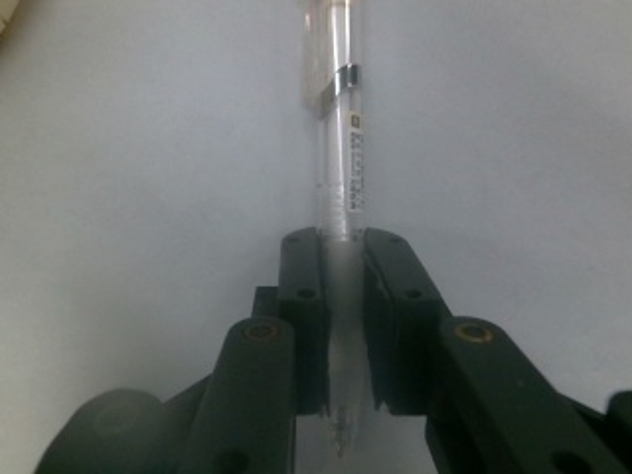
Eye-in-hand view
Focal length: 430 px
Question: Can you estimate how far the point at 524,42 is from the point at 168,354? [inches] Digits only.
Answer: 4.9

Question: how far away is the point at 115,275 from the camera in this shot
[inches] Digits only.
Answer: 4.3

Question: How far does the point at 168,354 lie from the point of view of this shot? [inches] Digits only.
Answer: 4.3

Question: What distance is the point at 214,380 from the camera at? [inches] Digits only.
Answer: 2.2

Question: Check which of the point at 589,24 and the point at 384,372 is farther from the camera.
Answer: point at 589,24

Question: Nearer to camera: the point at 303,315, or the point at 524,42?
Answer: point at 303,315

